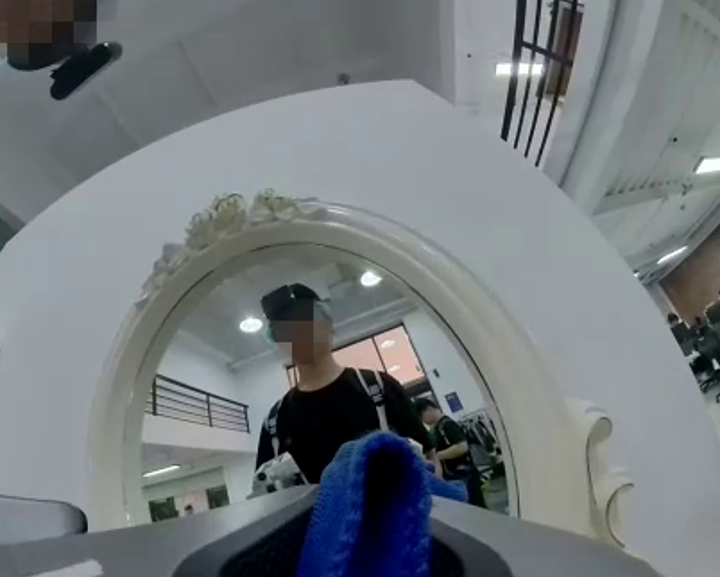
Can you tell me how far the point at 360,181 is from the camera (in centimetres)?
42.8

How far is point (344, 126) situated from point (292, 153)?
133mm

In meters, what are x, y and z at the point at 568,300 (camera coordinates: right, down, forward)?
(0.233, 0.004, 0.266)

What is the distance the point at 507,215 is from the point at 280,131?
0.539 metres

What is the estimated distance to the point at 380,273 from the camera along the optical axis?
32.5cm

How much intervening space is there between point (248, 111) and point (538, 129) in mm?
2994

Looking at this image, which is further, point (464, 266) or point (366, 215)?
point (366, 215)

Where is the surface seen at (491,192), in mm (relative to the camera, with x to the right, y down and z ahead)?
(192, -146, 383)

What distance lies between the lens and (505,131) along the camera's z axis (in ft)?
9.447

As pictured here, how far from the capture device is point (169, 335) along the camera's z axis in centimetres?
35.5

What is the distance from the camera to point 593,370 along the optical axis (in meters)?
0.215

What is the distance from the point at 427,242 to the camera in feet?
0.939

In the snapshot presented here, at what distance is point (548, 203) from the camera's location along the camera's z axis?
0.366 m

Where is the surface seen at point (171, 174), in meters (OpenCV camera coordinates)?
(-0.495, -0.327, 0.635)

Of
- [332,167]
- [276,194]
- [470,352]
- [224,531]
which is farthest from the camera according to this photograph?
[332,167]

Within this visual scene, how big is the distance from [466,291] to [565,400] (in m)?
0.129

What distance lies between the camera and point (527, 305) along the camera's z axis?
0.265 meters

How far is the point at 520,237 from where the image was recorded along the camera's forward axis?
32.6cm

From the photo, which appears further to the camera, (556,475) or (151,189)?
(151,189)

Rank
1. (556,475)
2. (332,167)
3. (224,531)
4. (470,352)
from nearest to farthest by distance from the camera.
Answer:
(224,531)
(556,475)
(470,352)
(332,167)

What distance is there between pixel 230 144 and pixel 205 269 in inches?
17.92

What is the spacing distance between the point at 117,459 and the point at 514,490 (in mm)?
469
